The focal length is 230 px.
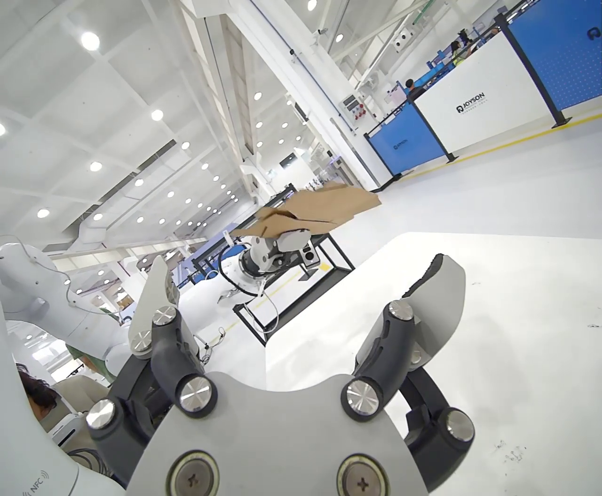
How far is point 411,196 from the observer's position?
312.0 centimetres

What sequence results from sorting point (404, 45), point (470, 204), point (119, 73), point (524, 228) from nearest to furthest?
1. point (524, 228)
2. point (470, 204)
3. point (119, 73)
4. point (404, 45)

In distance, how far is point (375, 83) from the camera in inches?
184.20

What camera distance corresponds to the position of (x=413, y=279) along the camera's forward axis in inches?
19.83

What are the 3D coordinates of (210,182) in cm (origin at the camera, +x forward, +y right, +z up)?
(594.5, -208.1, 152.9)

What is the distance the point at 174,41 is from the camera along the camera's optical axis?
3.170 meters

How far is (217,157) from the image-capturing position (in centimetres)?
586.8

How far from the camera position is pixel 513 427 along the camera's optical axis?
7.54 inches

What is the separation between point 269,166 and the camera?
5.923m

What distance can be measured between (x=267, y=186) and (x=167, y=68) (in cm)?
278.3

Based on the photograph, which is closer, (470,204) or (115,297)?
(470,204)

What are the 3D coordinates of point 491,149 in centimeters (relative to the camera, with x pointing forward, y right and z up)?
(256.3, 248.4, 112.8)

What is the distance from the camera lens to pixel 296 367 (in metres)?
0.534

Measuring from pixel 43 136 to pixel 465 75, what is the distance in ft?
17.657

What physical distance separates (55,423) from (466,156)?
175.20 inches

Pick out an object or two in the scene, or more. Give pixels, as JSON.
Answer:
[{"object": "carton", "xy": [319, 211]}]

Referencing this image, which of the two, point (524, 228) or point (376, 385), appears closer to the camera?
point (376, 385)

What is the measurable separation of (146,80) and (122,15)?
2.983 feet
